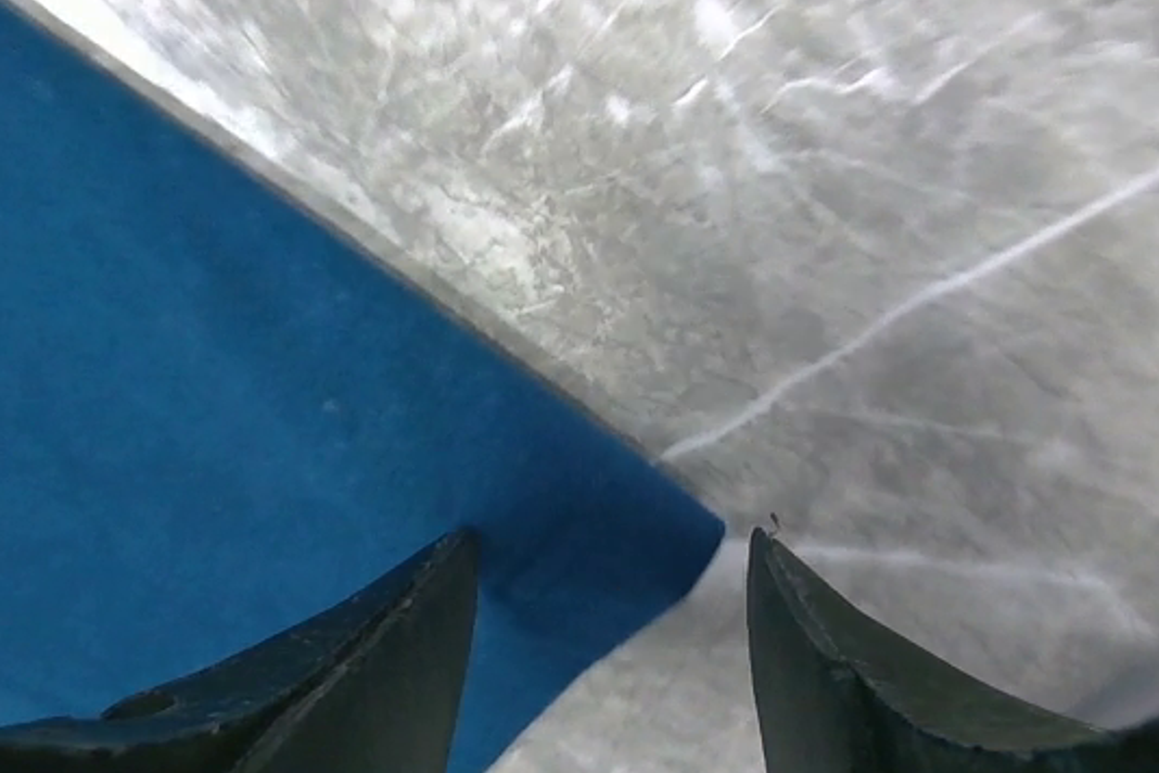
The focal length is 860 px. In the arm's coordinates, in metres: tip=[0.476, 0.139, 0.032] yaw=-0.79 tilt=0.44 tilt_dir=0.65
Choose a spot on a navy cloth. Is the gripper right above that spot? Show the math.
Navy cloth: pixel (198, 420)
Where the gripper would land: (606, 514)
Offset right in the image ~ -0.071 m
Offset up in the image ~ 0.022 m
Image right, in the arm's axes = (cos(yaw), sin(yaw)) = (cos(-0.79), sin(-0.79)) = (0.704, -0.710)
Image up, in the arm's axes = (-sin(yaw), cos(yaw)) = (0.710, 0.704)
Move = offset right * image right + offset up * image up = -0.071 * (0.704, -0.710) + 0.022 * (0.710, 0.704) = (-0.034, 0.066) m
Goal = tip + move = (0.476, 0.139) + (-0.034, 0.066) = (0.442, 0.205) m
Length of the move = sqrt((-0.034)**2 + 0.066**2) = 0.074 m
Lined up (within 0.02 m)? 0.074 >= 0.02, so no
